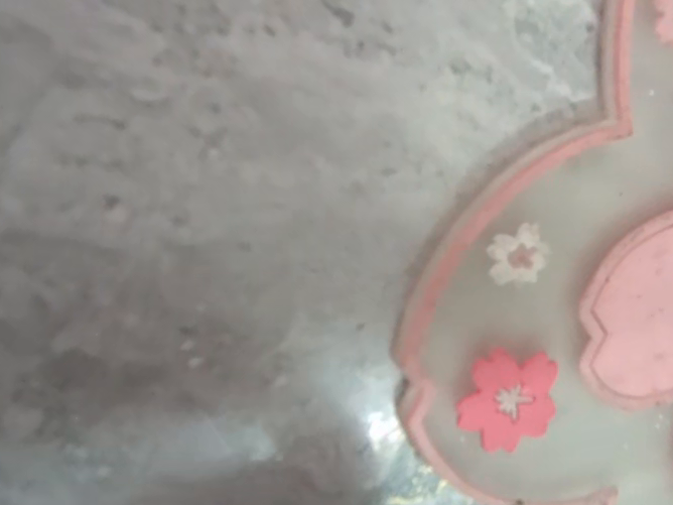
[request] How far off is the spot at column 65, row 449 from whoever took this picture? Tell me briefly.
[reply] Around 9.5 cm.
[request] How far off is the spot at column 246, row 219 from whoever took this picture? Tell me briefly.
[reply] Around 9.0 cm.
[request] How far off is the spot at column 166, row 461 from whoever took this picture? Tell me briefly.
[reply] Around 9.9 cm.
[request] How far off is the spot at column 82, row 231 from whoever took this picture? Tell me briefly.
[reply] Around 8.7 cm.
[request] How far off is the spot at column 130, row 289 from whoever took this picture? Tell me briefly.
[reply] Around 9.0 cm.
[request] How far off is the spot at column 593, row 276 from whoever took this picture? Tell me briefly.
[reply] Around 10.5 cm.
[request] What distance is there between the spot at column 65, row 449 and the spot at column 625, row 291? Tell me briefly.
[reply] About 7.9 cm apart.
